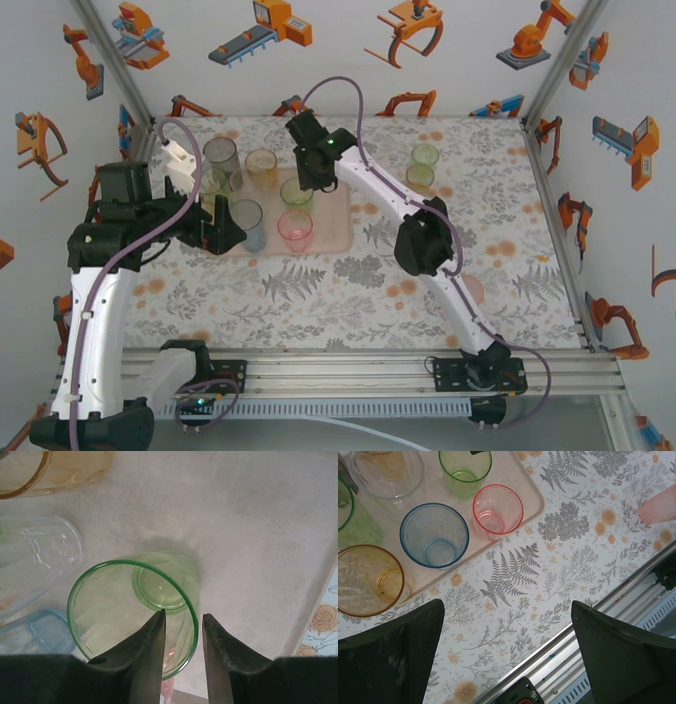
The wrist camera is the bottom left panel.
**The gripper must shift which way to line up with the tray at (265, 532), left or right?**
From what I can see, right.

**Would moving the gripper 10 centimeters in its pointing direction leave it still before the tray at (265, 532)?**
no

